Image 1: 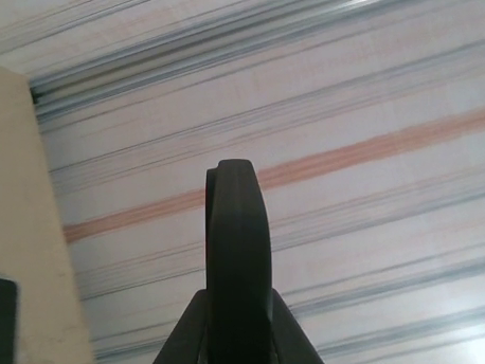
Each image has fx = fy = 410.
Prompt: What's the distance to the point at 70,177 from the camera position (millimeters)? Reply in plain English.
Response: The point at 70,177 sits about 737mm away.

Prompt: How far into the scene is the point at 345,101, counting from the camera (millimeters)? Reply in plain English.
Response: 690mm or so.

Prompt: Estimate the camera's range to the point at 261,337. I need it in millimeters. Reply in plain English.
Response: Maybe 79mm.

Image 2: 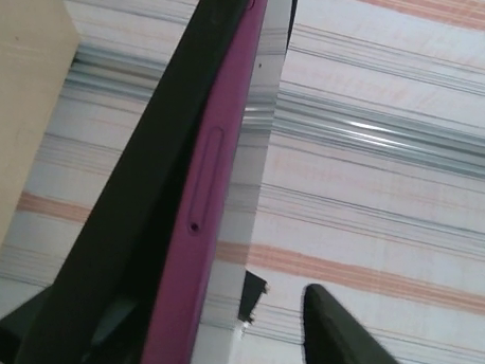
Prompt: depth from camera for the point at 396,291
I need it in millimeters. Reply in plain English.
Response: About 690mm.

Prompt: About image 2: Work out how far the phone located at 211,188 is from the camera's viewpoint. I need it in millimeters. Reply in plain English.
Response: It's 70mm away.

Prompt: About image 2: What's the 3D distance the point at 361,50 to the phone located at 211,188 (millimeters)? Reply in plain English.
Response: approx 541mm

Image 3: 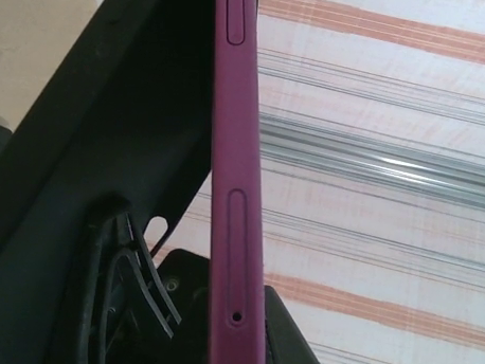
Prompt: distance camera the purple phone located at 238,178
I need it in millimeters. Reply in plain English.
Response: Estimated at 72mm.

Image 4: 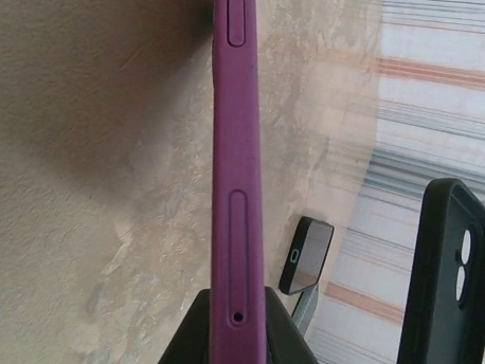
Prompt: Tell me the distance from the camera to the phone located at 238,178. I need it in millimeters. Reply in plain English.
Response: It's roughly 71mm from the lens.

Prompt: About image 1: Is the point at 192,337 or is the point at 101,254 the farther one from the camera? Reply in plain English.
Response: The point at 101,254 is deeper.

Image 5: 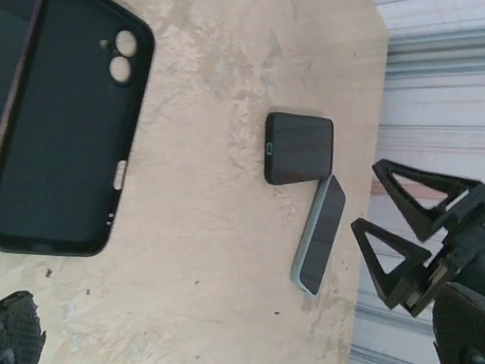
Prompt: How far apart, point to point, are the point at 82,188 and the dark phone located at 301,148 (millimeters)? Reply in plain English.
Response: My estimate is 276mm.

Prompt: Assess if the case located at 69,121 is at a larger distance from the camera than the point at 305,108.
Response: no

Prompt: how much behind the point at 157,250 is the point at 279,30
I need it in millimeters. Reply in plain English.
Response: Close to 116mm.

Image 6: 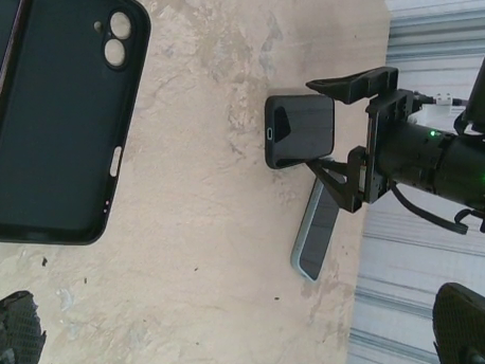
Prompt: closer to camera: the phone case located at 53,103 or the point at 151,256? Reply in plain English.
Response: The phone case located at 53,103 is closer to the camera.

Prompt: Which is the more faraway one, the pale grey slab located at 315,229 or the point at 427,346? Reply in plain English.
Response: The point at 427,346, it's more distant.

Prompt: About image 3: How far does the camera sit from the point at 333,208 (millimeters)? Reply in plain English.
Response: Somewhere near 734mm.

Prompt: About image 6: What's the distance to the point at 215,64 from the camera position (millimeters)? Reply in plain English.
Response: It's roughly 332mm from the lens.

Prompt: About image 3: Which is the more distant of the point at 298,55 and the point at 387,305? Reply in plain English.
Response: The point at 387,305 is deeper.

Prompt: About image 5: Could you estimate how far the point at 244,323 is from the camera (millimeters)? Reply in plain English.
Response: Roughly 409mm.

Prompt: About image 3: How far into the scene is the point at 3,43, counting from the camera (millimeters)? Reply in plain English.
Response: 396mm or so.

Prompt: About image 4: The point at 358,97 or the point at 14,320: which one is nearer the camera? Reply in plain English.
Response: Looks like the point at 14,320.

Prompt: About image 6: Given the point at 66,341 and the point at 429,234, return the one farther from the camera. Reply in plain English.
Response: The point at 429,234 sits farther back.

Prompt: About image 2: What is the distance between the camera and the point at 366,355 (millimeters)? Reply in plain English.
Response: I'd estimate 72mm.

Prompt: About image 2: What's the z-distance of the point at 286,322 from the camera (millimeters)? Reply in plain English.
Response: 659mm or so.

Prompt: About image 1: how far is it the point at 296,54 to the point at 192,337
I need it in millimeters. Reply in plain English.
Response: About 674mm, straight-line.

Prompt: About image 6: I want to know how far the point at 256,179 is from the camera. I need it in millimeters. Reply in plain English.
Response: Its depth is about 403mm.

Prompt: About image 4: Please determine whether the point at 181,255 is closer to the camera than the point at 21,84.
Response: no

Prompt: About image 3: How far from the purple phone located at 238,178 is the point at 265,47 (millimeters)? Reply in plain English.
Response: Roughly 528mm in a straight line.

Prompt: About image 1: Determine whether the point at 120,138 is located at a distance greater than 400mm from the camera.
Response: yes

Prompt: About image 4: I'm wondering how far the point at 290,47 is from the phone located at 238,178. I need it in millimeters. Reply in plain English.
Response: It comes to 182mm.

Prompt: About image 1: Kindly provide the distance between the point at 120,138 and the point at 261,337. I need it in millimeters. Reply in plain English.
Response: Approximately 694mm.

